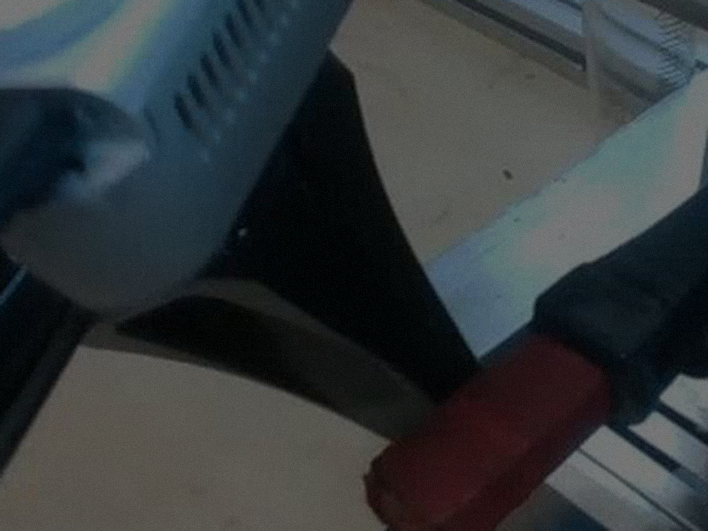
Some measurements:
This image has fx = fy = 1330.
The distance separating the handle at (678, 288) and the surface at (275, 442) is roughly 276 mm.
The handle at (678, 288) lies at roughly 255 mm from the camera.
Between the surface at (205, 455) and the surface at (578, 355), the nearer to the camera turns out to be the surface at (578, 355).
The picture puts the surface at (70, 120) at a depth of 129 mm.
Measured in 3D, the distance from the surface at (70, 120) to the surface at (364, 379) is 125 mm.
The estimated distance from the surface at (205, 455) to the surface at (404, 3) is 309 mm.
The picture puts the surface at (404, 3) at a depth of 718 mm.
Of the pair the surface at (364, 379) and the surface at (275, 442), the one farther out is the surface at (275, 442).
